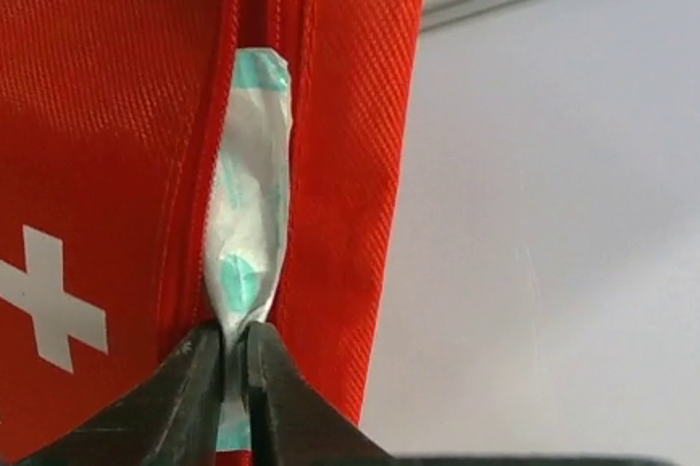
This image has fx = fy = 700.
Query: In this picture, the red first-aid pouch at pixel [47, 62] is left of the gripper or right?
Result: left
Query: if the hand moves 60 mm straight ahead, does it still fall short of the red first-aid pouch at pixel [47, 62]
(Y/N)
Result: N
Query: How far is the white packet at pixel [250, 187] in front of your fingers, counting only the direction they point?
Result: 12 mm
